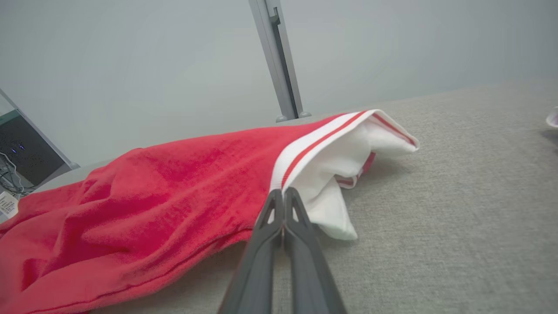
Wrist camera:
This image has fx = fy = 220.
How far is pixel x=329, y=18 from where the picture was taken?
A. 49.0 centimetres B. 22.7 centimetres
A
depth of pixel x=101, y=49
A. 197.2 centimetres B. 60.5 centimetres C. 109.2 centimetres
B
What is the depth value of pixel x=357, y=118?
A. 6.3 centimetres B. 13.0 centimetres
B
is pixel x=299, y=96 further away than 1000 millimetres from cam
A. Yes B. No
B
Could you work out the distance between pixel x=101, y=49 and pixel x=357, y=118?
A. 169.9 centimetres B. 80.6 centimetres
B
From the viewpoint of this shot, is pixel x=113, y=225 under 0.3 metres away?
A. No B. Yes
B
